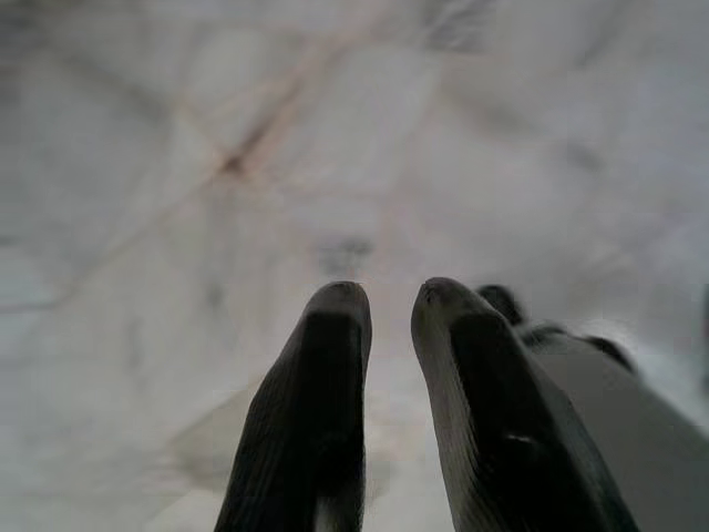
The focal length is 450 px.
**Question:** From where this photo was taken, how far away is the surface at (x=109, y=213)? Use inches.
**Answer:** 32.0 in

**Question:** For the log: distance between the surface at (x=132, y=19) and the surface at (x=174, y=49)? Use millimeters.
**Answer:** 107 mm

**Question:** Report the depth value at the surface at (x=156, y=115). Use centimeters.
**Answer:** 79.7 cm

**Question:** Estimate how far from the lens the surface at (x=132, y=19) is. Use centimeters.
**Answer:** 81.0 cm

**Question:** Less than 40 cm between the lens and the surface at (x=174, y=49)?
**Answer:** nope

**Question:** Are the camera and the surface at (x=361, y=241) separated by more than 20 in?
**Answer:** yep

